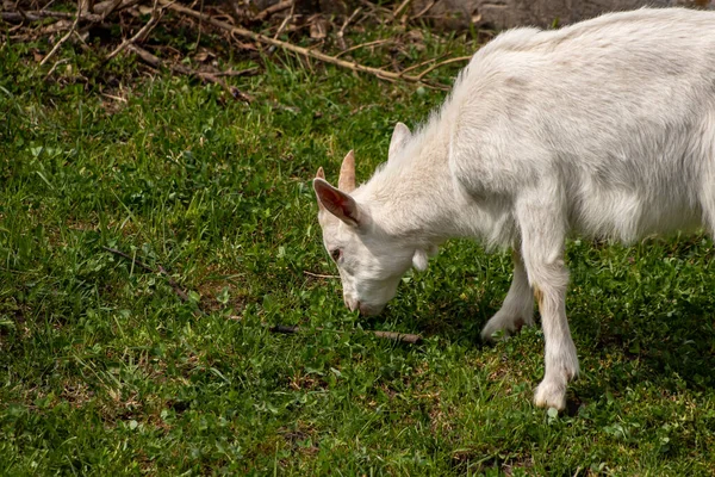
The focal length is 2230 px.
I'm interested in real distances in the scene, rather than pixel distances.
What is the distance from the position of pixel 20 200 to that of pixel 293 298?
196 centimetres

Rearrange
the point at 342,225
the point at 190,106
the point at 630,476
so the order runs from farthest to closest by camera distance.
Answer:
the point at 190,106
the point at 342,225
the point at 630,476

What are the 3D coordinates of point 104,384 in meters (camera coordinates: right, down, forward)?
(-1.27, 0.73, 11.12)

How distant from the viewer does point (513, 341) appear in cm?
1179

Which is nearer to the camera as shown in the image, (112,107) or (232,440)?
(232,440)

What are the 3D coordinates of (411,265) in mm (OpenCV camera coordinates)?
(292, 144, 11977)

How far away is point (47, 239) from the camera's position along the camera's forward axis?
13.0 meters

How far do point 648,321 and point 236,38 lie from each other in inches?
238

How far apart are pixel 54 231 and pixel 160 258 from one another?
26.9 inches

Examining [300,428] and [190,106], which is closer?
[300,428]

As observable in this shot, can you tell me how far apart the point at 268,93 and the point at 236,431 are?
6.12 m

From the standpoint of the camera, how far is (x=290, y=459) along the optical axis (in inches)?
403

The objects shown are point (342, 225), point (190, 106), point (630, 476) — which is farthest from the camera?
point (190, 106)

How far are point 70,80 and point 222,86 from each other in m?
1.10

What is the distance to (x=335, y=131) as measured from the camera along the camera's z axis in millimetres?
15352

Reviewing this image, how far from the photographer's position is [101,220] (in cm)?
1323

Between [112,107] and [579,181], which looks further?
[112,107]

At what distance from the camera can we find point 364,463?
10117mm

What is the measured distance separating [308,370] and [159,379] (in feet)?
2.51

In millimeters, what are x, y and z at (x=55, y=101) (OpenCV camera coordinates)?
(-2114, -955, 15578)

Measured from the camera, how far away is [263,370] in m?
11.3

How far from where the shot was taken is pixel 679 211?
10.4m

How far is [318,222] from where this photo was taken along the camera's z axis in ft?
44.0
